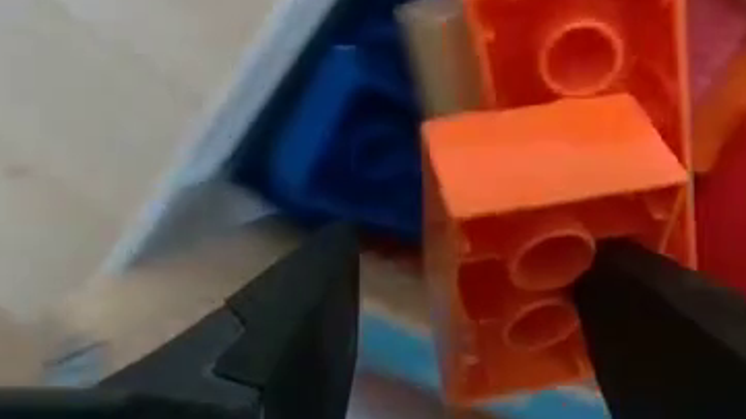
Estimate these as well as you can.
(1) How far must the fingertips go to be at the orange block at (540, 244)? Use inches.
Solution: 0.8
